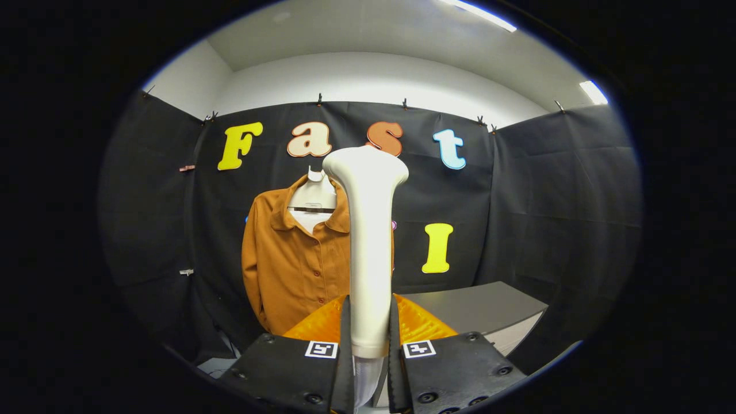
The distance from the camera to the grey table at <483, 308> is 45.3 centimeters.
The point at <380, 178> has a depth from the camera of 14.1 centimeters.
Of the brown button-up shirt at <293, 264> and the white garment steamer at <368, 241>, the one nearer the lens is the white garment steamer.
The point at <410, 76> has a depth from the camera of 99.4 centimeters.
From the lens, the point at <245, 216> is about 80.4 centimeters away.
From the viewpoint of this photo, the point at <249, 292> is 43.1 centimeters away.
